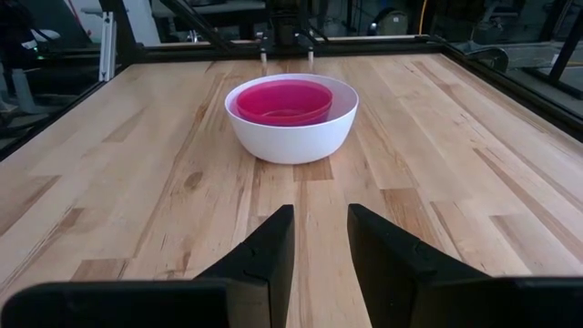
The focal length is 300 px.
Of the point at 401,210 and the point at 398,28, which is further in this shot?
the point at 398,28

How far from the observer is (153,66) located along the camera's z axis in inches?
26.61

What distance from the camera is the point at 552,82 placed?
2855 millimetres

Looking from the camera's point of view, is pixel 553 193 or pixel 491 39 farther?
pixel 491 39

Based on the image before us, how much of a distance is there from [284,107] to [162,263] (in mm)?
262

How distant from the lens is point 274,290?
0.06 meters

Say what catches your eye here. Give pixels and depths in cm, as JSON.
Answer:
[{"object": "white bowl", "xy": [291, 137], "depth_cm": 31.1}]

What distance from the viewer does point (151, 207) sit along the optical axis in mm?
298

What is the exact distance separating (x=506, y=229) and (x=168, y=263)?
297 mm

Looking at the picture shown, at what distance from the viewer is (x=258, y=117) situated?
13.16 inches

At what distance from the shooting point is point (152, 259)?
9.76 inches

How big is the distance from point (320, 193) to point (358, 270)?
21.6cm

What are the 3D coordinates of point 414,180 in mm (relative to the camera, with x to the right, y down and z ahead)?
(127, 17, 322)

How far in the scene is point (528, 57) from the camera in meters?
3.35

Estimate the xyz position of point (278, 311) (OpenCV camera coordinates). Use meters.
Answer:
(-0.004, 0.034, 0.068)

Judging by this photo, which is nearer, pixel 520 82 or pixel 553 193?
pixel 553 193

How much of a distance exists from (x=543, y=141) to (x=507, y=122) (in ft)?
0.18

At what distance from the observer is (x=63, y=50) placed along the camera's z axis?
0.74 meters
